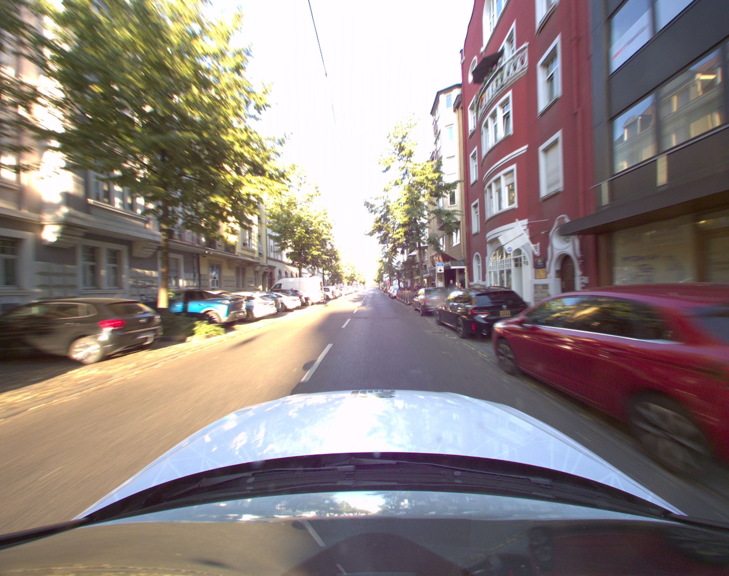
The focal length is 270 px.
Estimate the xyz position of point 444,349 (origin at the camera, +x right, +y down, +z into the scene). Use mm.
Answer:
(1890, 1558, 6873)

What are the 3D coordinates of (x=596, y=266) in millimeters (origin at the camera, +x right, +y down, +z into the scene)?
(7616, -657, 9140)

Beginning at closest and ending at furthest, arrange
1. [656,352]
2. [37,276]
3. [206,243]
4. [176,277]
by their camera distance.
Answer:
[656,352], [37,276], [176,277], [206,243]

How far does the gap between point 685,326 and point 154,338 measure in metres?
9.54

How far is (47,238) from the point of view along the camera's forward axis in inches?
405

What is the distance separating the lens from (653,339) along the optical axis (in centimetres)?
240

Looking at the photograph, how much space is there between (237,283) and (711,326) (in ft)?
89.4

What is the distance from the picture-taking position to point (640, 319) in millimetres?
2573

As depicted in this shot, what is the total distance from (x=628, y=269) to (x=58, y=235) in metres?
19.6

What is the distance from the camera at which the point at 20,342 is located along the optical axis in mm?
6119

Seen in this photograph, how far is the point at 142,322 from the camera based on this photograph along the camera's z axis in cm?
691

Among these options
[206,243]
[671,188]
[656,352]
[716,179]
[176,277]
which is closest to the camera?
[656,352]

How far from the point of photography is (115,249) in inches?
516

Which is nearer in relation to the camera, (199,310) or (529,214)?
(199,310)

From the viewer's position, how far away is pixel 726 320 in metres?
2.01

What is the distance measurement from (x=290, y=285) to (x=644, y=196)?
23.4 meters

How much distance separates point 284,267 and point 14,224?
28.4 meters

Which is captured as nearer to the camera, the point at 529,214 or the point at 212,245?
the point at 529,214

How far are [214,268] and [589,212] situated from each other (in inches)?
845

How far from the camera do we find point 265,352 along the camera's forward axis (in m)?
6.88

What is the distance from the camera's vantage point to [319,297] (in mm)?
25052

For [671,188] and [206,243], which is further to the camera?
[206,243]

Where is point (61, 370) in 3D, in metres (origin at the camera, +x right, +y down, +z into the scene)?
(-6.40, 1.73, 5.67)
